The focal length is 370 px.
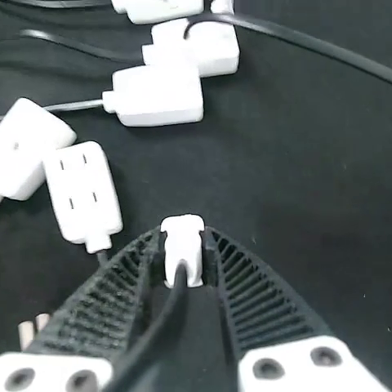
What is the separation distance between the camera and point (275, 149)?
0.701 feet

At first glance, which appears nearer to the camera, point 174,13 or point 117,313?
point 117,313

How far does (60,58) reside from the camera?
0.768 feet

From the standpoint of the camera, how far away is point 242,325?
0.087 metres

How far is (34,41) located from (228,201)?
0.522ft

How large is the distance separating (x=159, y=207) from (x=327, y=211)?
93 millimetres

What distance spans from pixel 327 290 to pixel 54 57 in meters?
0.211

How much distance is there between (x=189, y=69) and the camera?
20.5 centimetres

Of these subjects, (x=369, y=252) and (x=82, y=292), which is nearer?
(x=82, y=292)

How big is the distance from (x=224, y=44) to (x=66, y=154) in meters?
0.106

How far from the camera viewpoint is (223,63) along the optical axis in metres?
0.217

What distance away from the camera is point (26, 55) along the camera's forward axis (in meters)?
0.235

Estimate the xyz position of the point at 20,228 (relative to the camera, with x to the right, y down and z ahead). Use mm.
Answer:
(-95, 18, 205)

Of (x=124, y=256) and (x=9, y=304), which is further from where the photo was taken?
(x=9, y=304)

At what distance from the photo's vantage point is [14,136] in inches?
7.82

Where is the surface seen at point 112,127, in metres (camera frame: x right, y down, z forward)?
(-0.049, -0.040, 0.220)

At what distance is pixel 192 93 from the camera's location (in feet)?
0.663

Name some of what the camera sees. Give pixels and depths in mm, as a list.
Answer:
- small white two-prong plug (181,262): 125 mm
- white outlet socket (82,190): 191 mm
